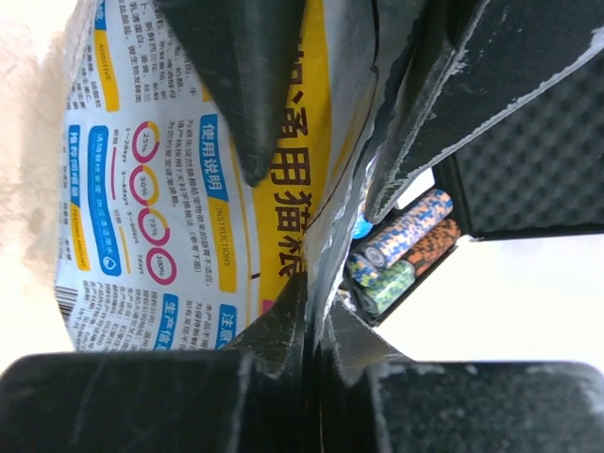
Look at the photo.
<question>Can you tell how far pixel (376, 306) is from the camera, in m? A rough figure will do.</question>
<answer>0.47</answer>
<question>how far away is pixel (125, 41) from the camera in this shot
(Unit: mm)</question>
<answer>165</answer>
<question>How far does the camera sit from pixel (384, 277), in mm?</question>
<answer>476</answer>
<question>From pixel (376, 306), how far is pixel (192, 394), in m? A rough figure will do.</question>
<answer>0.45</answer>
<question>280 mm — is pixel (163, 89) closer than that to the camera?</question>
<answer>Yep</answer>
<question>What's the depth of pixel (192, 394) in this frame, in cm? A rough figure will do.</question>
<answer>3</answer>
